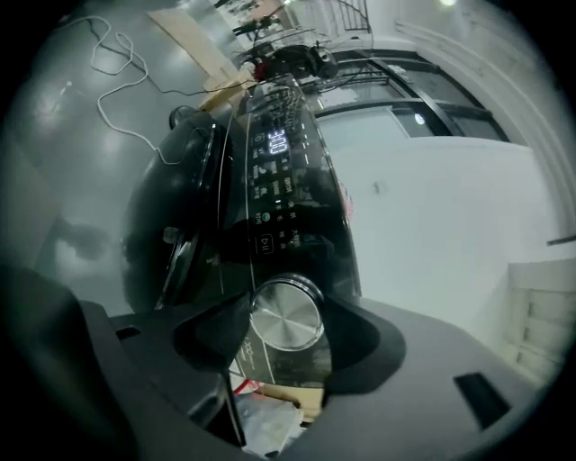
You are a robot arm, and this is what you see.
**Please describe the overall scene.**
A wide-angle view shows a dark gripper positioned around a round metallic knob on a glossy black appliance with an illuminated panel. A pale cable lies across the grey surface on the left, while white surfaces and dark-framed panes appear on the right. Assorted equipment is visible in the background.

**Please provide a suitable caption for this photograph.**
A robotic gripper reaches for the control of a black kitchen-style appliance in a bright indoor space.

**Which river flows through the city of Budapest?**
The Danube

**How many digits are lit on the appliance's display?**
Three digits are lit on the display.

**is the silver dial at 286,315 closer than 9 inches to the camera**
yes

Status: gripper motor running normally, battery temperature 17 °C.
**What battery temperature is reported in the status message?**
17 °C

